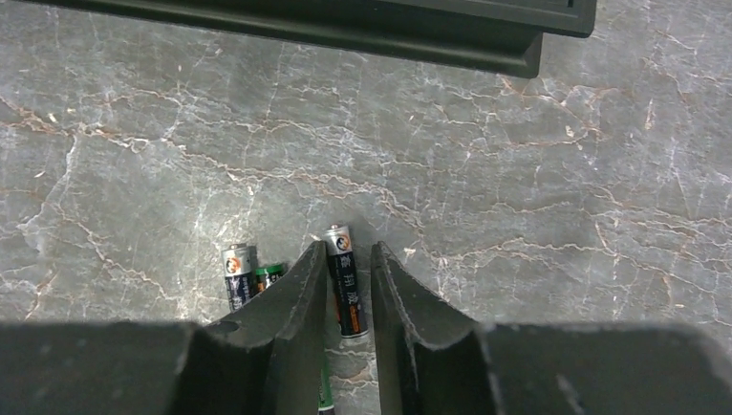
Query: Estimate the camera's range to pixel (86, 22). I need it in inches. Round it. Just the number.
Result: 6
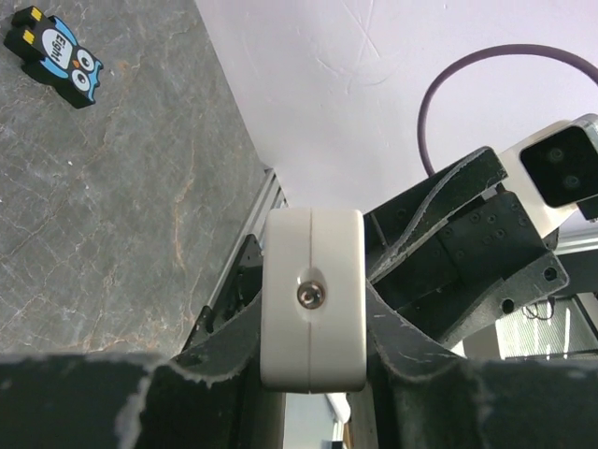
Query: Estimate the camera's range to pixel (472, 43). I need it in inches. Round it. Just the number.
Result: 25
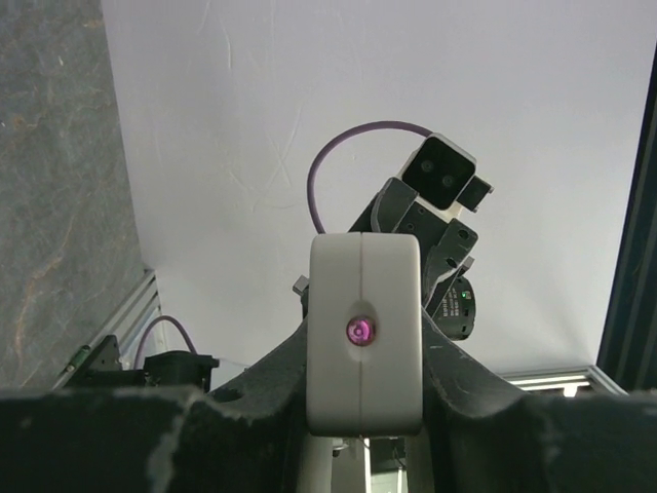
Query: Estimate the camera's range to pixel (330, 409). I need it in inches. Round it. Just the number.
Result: 3
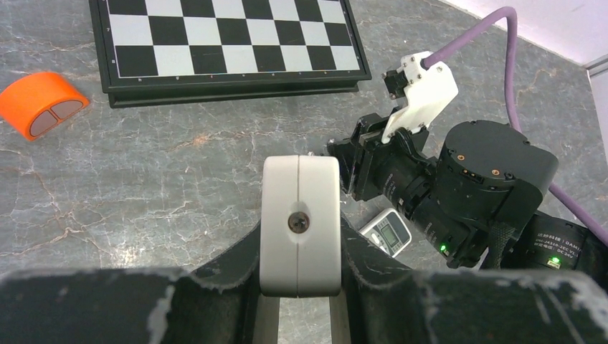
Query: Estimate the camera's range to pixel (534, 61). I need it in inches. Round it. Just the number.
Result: 26
